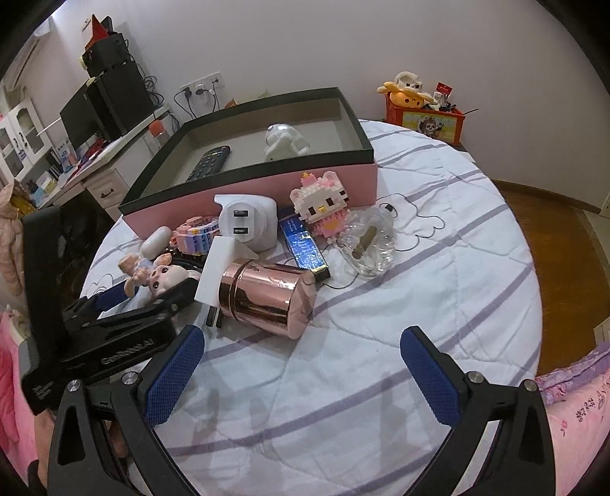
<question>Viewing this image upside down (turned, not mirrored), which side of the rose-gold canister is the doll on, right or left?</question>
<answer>right</answer>
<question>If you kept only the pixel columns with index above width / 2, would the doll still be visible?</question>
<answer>no</answer>
